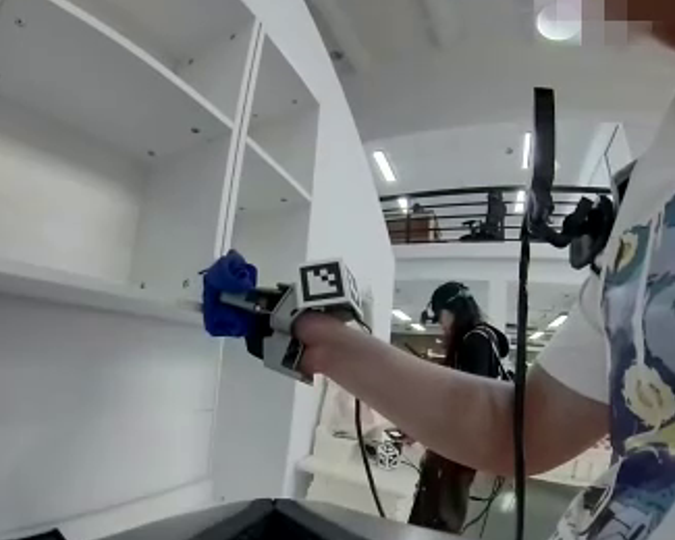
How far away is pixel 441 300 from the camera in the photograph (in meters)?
1.522

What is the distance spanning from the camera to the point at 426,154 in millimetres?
5426

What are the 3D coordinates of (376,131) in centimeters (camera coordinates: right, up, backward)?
(69.6, 233.4, -538.2)

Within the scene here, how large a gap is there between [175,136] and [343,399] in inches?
50.65

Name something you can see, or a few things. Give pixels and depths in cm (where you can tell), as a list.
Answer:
- cloth (229, 295): 41.8 cm
- shelf (30, 283)

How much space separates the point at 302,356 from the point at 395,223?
531.4 cm

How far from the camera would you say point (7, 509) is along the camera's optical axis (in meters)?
0.227

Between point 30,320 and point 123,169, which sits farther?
point 123,169

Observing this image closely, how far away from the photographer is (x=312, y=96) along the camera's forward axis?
0.831 meters

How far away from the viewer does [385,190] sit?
19.268 feet

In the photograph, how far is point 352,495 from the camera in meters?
1.005

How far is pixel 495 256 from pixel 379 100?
2983 mm

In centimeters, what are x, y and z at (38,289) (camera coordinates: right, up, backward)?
(-38.2, -0.4, -29.9)

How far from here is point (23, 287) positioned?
11.13 inches

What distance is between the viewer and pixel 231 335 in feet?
1.350

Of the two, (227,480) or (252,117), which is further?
(252,117)

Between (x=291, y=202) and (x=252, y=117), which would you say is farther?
(x=252, y=117)

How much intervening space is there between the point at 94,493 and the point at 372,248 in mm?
2008
